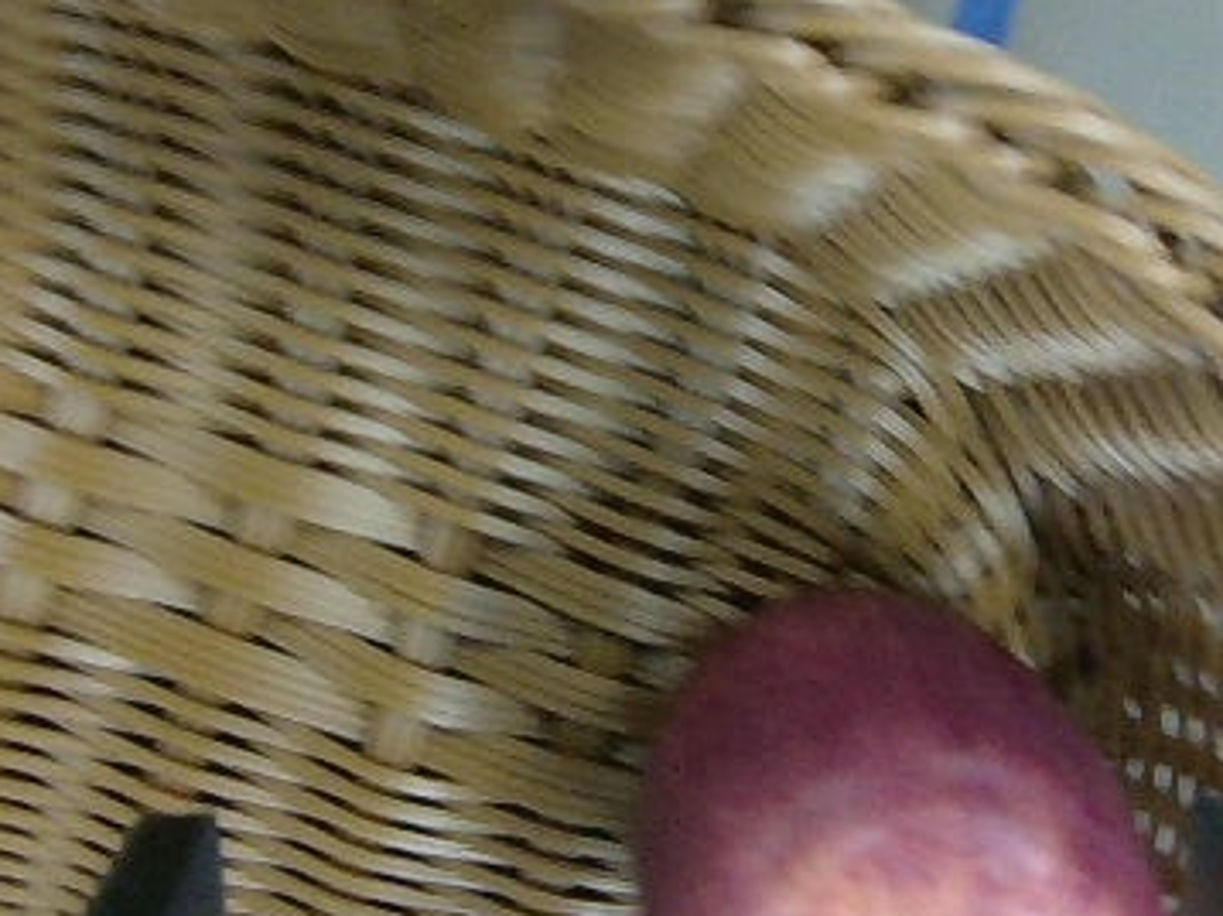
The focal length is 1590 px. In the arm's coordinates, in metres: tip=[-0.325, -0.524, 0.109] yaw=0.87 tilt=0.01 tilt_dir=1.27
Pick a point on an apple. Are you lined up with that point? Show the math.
Apple: pixel (900, 893)
Going straight down, the gripper lands at: (645, 552)
Gap right in the image ≈ 0.031 m
Gap up in the image ≈ -0.034 m
Image right, in the arm's axes = (cos(yaw), sin(yaw)) = (cos(0.87), sin(0.87)) = (0.645, 0.764)
Image up, in the arm's axes = (-sin(yaw), cos(yaw)) = (-0.764, 0.645)
Move = gap right * image right + gap up * image up = 0.031 * (0.645, 0.764) + (-0.034) * (-0.764, 0.645) = (0.046, 0.002) m
Target = tip + move = (-0.325, -0.524) + (0.046, 0.002) = (-0.279, -0.522) m
Distance to move = sqrt(0.046^2 + 0.002^2) = 0.046 m
Lined up (within 0.02 m)? 0.046 >= 0.02, so no
